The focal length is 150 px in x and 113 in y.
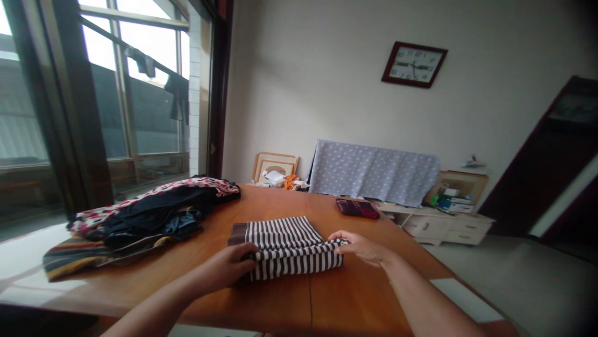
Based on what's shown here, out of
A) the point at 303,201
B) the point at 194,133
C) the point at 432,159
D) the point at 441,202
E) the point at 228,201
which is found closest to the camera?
the point at 228,201

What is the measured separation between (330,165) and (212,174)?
1228mm

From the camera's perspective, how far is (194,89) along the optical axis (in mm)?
1296

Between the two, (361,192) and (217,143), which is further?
(361,192)

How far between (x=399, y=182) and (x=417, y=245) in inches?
50.25

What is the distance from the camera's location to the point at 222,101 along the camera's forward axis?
133.8 cm

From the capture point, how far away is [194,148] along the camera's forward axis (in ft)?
4.831

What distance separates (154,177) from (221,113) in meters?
1.126

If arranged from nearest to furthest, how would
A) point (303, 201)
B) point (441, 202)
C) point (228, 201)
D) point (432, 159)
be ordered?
point (228, 201) < point (303, 201) < point (432, 159) < point (441, 202)

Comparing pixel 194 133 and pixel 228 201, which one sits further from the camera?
pixel 194 133

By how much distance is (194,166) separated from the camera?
1.555m

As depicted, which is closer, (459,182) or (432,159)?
(432,159)

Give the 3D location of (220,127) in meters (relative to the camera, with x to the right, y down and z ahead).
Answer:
(-0.760, -0.574, 1.412)

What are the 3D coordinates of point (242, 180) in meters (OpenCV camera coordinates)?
(-0.699, 0.114, 1.783)

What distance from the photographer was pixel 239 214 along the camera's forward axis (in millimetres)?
620

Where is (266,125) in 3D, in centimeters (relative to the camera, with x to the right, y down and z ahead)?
(-36.9, -69.5, 163.6)

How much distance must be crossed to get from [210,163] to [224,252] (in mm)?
1479

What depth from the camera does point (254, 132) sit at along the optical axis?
1628 mm

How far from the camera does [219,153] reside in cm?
152.7

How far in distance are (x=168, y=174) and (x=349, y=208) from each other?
2177mm

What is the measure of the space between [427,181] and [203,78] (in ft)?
8.238

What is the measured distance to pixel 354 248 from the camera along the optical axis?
1.175 feet

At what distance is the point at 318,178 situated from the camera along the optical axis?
5.137 feet
